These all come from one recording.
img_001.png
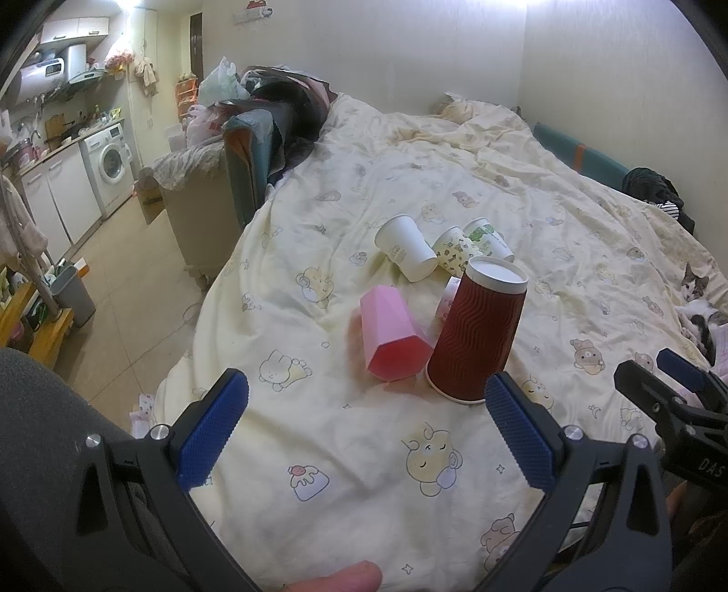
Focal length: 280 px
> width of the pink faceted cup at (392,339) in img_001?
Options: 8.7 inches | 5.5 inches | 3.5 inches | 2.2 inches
2.2 inches
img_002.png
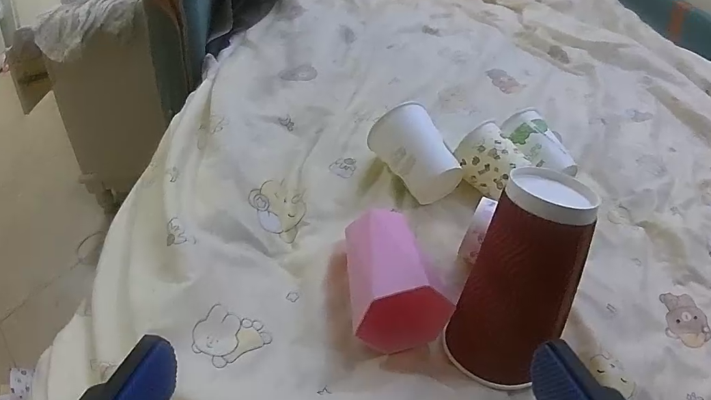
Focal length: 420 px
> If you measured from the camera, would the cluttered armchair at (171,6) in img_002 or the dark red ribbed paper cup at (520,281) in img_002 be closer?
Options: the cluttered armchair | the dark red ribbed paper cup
the dark red ribbed paper cup
